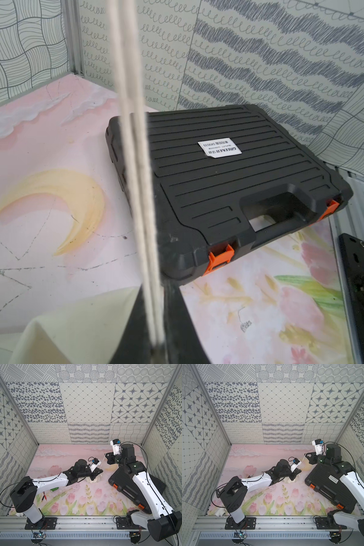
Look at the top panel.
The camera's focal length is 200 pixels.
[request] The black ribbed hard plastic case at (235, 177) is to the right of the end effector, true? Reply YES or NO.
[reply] YES
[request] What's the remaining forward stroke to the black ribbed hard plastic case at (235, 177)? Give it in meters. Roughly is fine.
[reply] 0.22 m in the pointing direction.
